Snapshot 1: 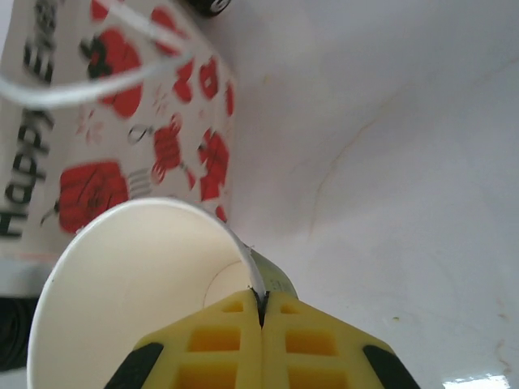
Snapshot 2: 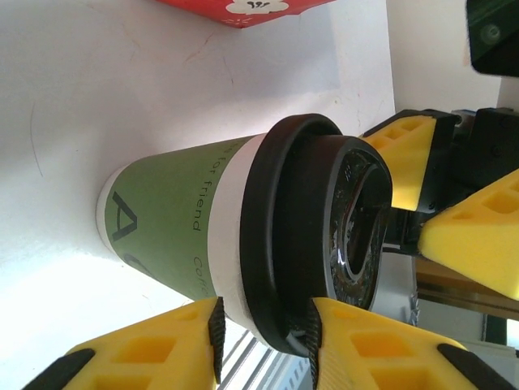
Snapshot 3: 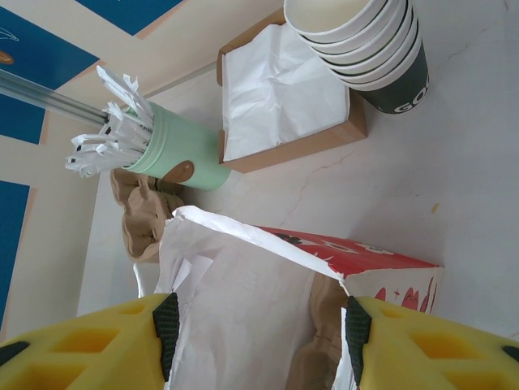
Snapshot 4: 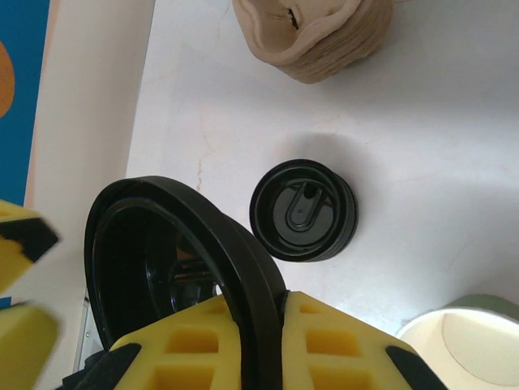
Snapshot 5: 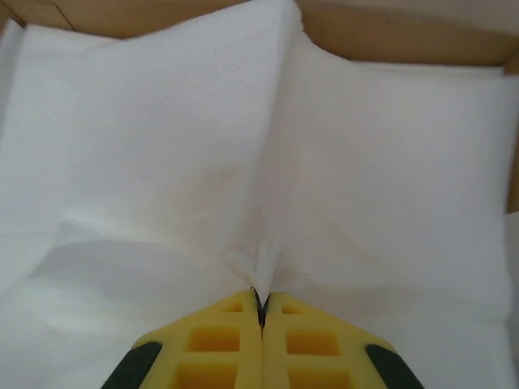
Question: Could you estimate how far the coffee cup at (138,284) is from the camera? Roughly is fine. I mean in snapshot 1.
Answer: 0.14 metres

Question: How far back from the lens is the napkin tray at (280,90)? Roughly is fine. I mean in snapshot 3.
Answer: 0.44 metres

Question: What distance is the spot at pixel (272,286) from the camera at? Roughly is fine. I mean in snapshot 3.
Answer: 0.30 metres

